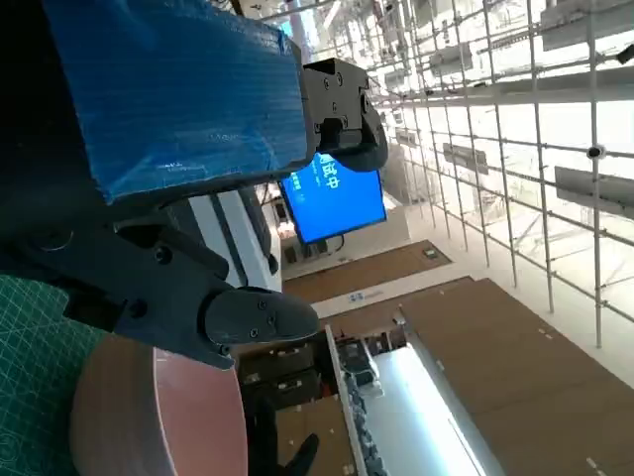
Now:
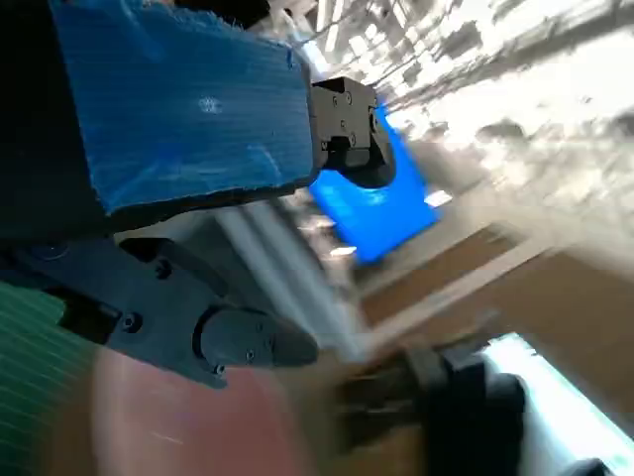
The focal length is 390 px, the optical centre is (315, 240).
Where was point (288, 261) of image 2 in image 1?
[236, 222]
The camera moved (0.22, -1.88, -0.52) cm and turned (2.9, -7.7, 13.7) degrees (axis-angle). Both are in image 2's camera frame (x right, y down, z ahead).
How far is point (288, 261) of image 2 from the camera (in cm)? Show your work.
In image 1: (236, 222)
Lens distortion: small
Corrected for the turn = (236, 222) rotated by (-2.9, 7.7, -13.7) degrees = (289, 254)
Shift in y = 254 - 261 = -7 px, too small to triangulate
Depth by eye: about 119.6 cm
